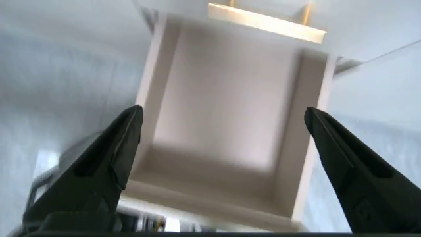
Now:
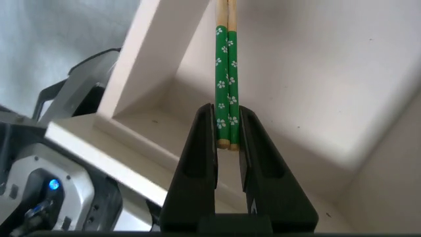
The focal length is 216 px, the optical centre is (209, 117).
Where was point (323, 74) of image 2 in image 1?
[246, 128]
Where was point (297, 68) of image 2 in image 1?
[230, 128]
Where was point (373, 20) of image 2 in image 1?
[261, 94]
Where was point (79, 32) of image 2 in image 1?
[59, 129]
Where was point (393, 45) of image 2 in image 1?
[275, 105]
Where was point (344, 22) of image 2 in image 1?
[247, 98]
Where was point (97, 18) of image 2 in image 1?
[74, 115]
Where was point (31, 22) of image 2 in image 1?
[12, 130]
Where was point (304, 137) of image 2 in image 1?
[248, 168]
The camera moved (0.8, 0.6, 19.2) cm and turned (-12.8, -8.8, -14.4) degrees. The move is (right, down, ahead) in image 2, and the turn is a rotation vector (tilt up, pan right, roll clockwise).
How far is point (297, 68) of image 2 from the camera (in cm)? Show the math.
In image 1: (230, 128)
Lens distortion: small
With the camera's turn undone = (230, 128) rotated by (12.8, 8.8, 14.4) degrees = (267, 89)
Disparity in x = 267 - 297 = -30 px
Pixels from centre = 267 - 209 = 58 px
Depth = (focal length × move right - pixels from centre × move ahead) / disparity = (216 × 0.8 - 58 × 19.2) / (-30) = (172.8 - 1113.6) / (-30) = -940.8 / (-30) = 31.4 cm
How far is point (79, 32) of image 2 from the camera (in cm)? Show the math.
In image 1: (59, 129)
Lens distortion: small
With the camera's turn undone = (59, 129) rotated by (12.8, 8.8, 14.4) degrees = (107, 50)
Disparity in x = 107 - 79 = 28 px
Pixels from centre = 107 - 209 = -102 px
Depth = (focal length × move right - pixels from centre × move ahead) / disparity = (216 × 0.8 - (-102) × 19.2) / 28 = (172.8 - (-1958.4)) / 28 = 2131.2 / 28 = 76.1 cm
